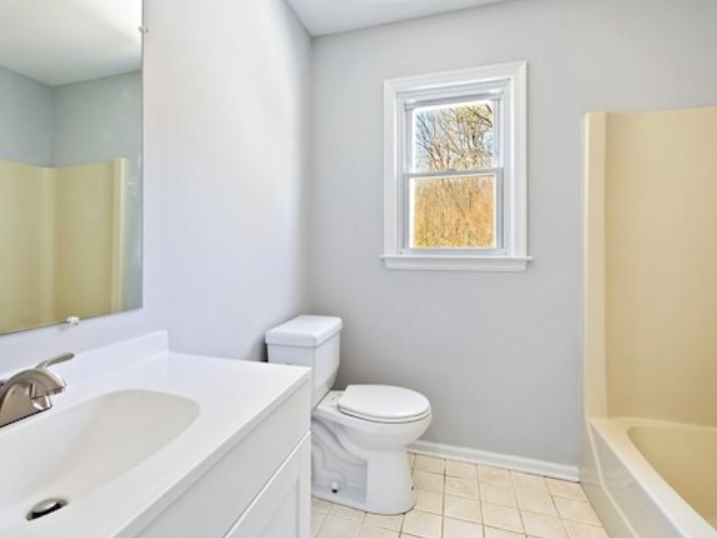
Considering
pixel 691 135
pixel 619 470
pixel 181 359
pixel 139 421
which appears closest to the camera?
pixel 139 421

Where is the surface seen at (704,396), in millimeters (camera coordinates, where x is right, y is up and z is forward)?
(1495, -557, 1952)

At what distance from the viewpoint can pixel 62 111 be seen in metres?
0.88

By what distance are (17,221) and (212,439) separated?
63 centimetres

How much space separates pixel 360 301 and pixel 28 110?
1764mm

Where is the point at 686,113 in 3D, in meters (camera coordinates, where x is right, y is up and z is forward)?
(1.42, 0.68, 1.94)

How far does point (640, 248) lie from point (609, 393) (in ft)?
2.24

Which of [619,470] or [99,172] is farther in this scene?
[619,470]

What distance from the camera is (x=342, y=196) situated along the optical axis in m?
2.34

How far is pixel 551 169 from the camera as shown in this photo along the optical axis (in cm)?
209

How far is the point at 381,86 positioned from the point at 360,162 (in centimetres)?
43

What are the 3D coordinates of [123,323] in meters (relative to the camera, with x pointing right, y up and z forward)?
(-0.64, -0.15, 1.03)

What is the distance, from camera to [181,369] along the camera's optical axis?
103 cm

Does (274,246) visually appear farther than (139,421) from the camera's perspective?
Yes

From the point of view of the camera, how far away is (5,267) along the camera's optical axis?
30.0 inches

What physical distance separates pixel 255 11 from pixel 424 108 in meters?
1.04

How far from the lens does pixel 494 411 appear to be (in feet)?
7.19

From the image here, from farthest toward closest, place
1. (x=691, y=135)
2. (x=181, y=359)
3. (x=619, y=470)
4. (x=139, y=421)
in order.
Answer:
(x=691, y=135) → (x=619, y=470) → (x=181, y=359) → (x=139, y=421)

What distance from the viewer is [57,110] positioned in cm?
87

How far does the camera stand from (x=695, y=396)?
196 centimetres

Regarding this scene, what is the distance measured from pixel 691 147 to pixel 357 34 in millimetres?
1700

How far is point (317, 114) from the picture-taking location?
2.37m
